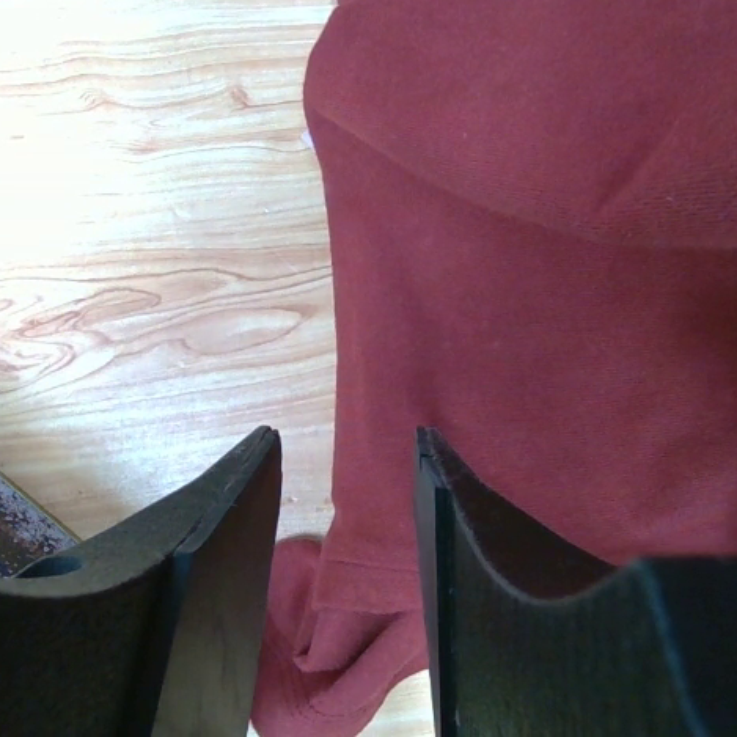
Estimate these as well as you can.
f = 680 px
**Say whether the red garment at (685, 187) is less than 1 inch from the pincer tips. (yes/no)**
no

